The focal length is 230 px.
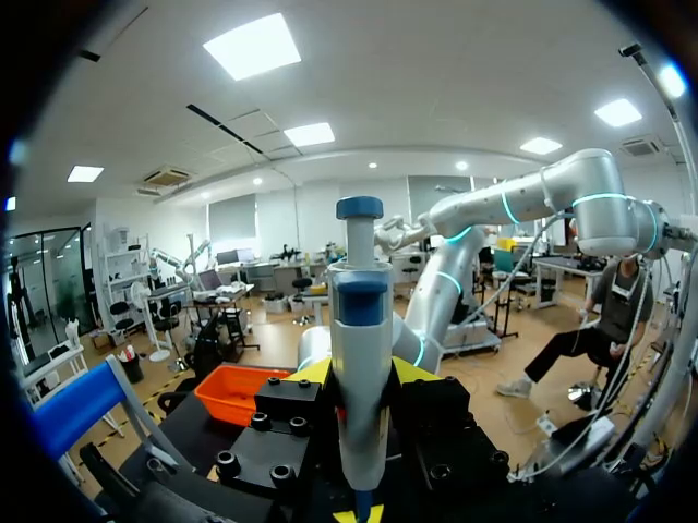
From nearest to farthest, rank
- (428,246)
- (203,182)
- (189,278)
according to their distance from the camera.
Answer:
(189,278) < (203,182) < (428,246)

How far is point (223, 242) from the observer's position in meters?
5.064

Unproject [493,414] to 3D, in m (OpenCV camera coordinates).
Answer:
(0.881, 0.938, 1.132)

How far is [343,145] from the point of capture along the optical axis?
3237mm

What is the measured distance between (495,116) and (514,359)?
2.799 m

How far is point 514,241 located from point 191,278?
17.351 ft

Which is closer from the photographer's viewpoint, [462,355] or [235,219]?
[462,355]

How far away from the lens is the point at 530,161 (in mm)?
3241

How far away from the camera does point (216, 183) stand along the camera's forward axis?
11.668 ft

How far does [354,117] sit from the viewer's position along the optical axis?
7.648 feet

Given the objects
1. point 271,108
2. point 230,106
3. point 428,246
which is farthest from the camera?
point 428,246

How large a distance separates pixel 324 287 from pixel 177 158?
2.951m

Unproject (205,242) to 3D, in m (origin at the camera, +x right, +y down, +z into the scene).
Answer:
(-2.317, -0.458, 2.899)

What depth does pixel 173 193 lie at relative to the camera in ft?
11.209

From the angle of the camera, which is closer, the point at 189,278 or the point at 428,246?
the point at 189,278

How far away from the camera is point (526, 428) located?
900 millimetres

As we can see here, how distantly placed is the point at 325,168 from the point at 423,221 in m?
3.120

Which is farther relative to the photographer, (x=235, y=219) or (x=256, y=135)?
(x=235, y=219)

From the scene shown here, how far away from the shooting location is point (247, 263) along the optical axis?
5.099 meters

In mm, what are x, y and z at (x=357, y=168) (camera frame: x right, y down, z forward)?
(-57, -2036, 4188)

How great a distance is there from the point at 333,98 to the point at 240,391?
8.284 feet

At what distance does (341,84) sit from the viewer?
5.350ft

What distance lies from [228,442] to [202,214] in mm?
6730
